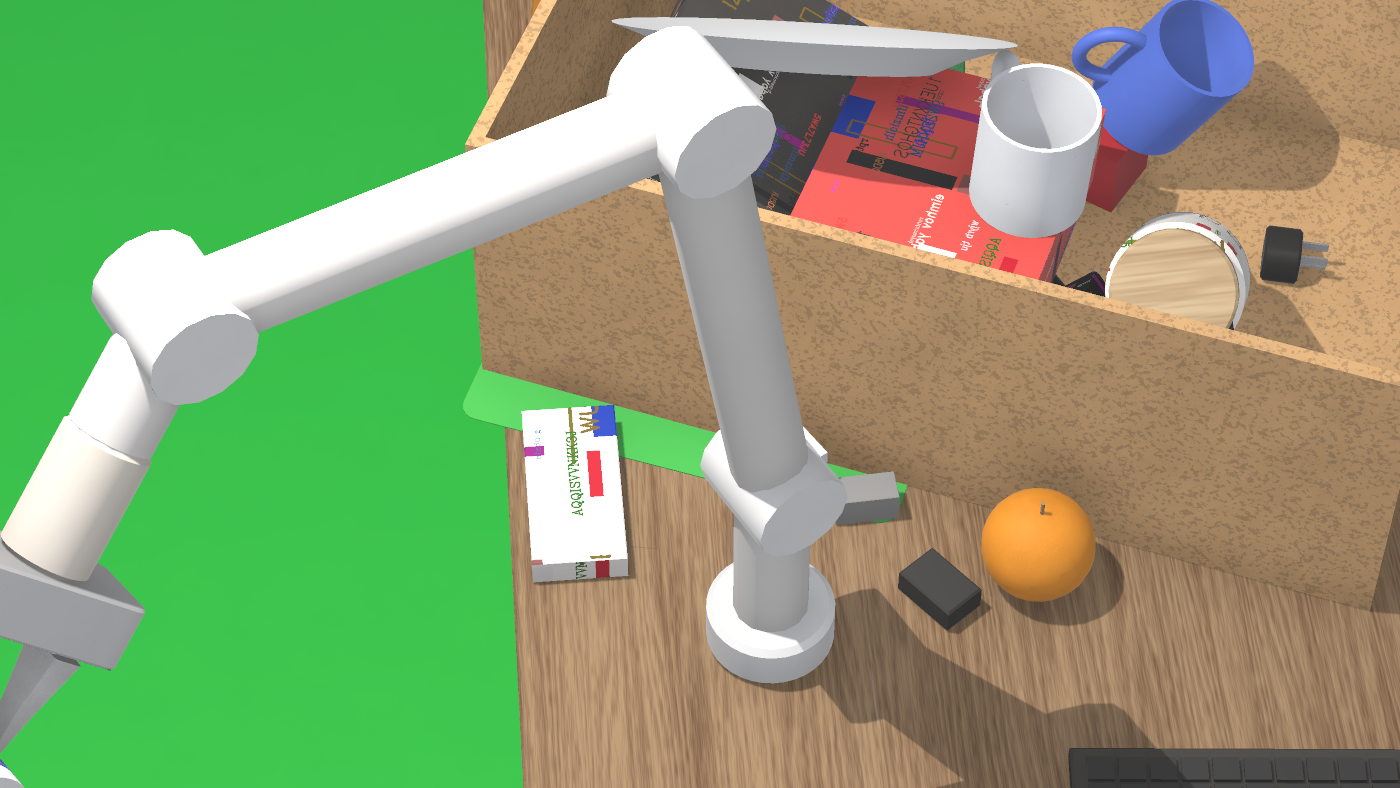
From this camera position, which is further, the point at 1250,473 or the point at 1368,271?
the point at 1368,271

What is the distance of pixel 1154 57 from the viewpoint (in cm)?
239.7

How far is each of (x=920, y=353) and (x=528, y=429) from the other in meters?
0.275

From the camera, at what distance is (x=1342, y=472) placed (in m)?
2.195

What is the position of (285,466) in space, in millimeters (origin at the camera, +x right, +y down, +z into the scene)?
(-367, 64, 3216)

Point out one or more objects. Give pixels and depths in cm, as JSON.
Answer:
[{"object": "mug", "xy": [1034, 148], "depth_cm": 224.1}, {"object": "charger", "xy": [1288, 254], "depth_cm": 243.0}]

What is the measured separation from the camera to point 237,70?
352.0 centimetres

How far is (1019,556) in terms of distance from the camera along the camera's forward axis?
88.52 inches

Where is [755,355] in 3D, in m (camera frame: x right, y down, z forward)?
(0.031, -0.021, 2.008)

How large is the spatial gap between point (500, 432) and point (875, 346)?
3.374 ft

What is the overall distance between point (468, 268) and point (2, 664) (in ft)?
1.911

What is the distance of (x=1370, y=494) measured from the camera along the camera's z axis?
220.2 cm

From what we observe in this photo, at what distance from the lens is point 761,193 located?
7.902 feet

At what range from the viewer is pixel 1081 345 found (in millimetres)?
2187

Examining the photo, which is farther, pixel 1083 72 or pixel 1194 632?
pixel 1083 72

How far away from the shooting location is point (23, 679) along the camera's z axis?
1.888m

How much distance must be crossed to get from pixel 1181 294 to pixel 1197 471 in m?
0.114

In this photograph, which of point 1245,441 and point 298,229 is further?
point 1245,441
